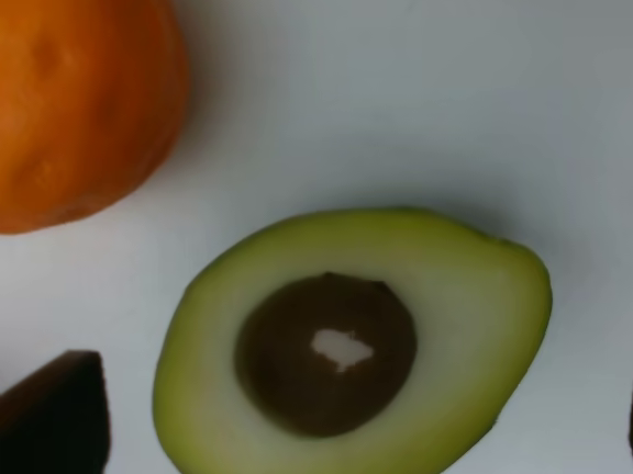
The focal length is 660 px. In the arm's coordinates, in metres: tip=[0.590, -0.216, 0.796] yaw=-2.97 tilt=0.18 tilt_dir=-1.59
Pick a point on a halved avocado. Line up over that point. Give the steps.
Halved avocado: pixel (354, 343)
Where the gripper would land: (369, 338)
Offset right in the image ≈ -0.003 m
Offset up in the image ≈ 0.000 m
Image right, in the arm's axes = (cos(yaw), sin(yaw)) = (cos(-2.97), sin(-2.97)) = (-0.985, -0.171)
Image up, in the arm's axes = (-sin(yaw), cos(yaw)) = (0.171, -0.985)
Move = offset right × image right + offset up × image up = -0.003 × (-0.985, -0.171) + 0.000 × (0.171, -0.985) = (0.003, 0.001) m
New position = tip + move = (0.590, -0.216) + (0.003, 0.001) = (0.593, -0.215) m
Distance to move = √(0.003² + 0.001²) = 0.003 m
Lined up to begin with (within 0.02 m)? 0.003 < 0.02, so yes
